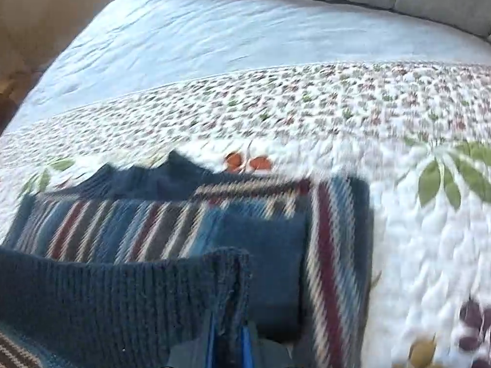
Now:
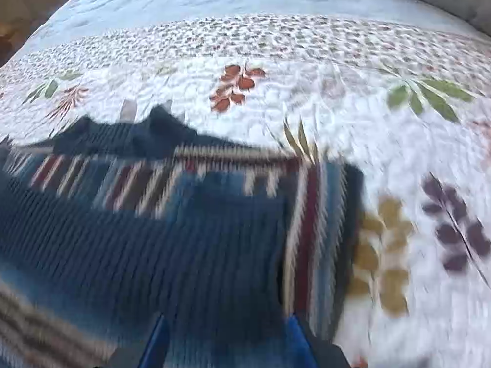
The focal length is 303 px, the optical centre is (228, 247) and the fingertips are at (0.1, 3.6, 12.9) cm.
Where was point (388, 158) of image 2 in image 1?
[422, 282]
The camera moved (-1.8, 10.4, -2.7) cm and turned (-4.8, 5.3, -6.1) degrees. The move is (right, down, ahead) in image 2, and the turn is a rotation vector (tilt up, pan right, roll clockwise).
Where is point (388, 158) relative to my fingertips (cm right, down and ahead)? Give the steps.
Same point in image 1: (422, 282)
Lens distortion: too large to triangulate
Estimated depth ≈ 23.7 cm
Right of the camera ≈ 14.5 cm
Down from the camera ≈ -8.0 cm
Offset = (right, down, depth) - fingertips = (14.5, -8.0, 23.7) - (0.1, 3.6, 12.9) = (14.4, -11.6, 10.8) cm
Between the fingers? no
